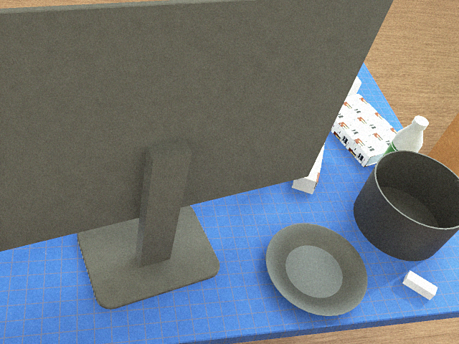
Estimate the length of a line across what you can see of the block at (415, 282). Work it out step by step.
Physical size ≈ 6.0 cm
Edges: (405, 276), (434, 294)
Size in the image = √((434 − 405)² + (294 − 276)²) = 34 px
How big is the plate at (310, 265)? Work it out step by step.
Physical size ≈ 19.3 cm
Edges: (271, 239), (361, 299)
Size in the image = √((361 − 271)² + (299 − 239)²) = 108 px
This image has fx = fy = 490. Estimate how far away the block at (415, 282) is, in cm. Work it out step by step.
Distance from the camera = focal length × physical size / size in the image = 490 × 6.0 / 34 = 86.5 cm
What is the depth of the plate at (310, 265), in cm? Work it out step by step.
Distance from the camera = focal length × physical size / size in the image = 490 × 19.3 / 108 = 87.6 cm
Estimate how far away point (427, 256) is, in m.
0.964
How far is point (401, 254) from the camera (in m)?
0.952
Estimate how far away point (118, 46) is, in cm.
51.1
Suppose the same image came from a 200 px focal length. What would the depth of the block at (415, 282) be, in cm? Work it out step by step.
Distance from the camera = focal length × physical size / size in the image = 200 × 6.0 / 34 = 35.3 cm
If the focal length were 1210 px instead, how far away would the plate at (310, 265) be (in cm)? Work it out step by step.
Distance from the camera = focal length × physical size / size in the image = 1210 × 19.3 / 108 = 216.2 cm
